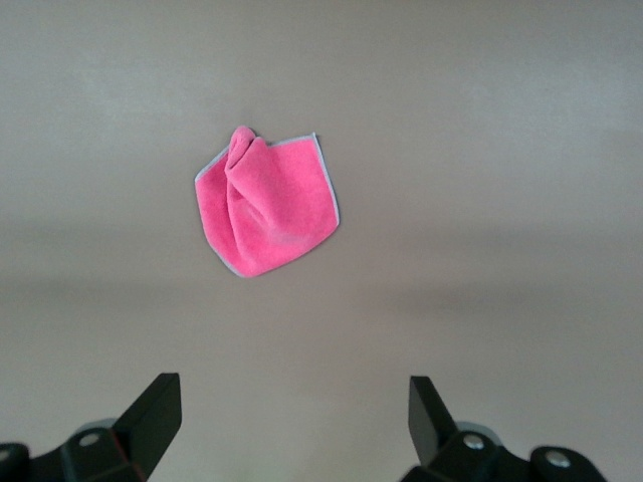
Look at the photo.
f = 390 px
Quick sanity check: the spot at x=213, y=419 more than 800 mm out from the camera?
=> no
Tell me the distance from the viewpoint to the spot at x=199, y=208.
=> 516 mm
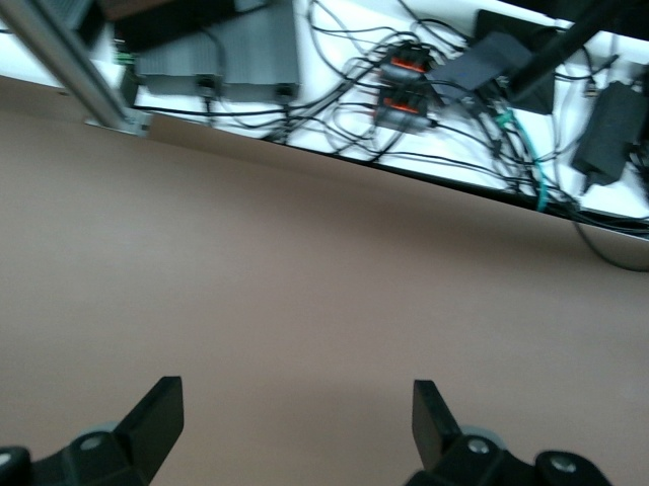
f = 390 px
Quick sanity check: the spot at x=246, y=297 more than 440 mm out from the camera?
=> yes
Tell me the distance from the viewpoint to the spot at x=104, y=201.
=> 582 mm
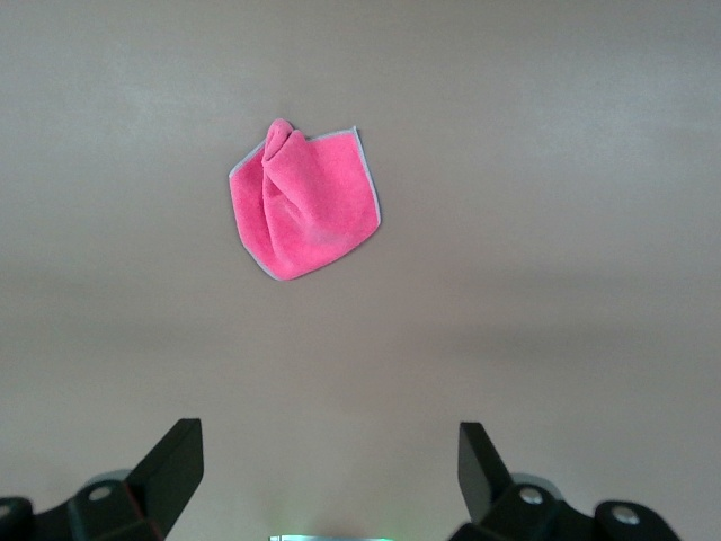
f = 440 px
Quick sanity check: the spot at x=626, y=343 more than 1000 mm out from the camera?
=> no
Tell me the distance from the viewpoint to the spot at x=302, y=390.
=> 619 mm
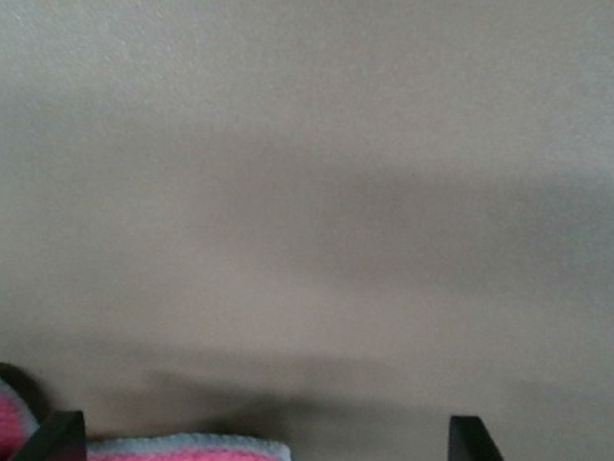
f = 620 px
Quick sanity check: the spot at x=348, y=319 more than 300 mm out from the camera?
=> no
Tell me the distance from the viewpoint to the spot at x=219, y=177.
=> 176 mm
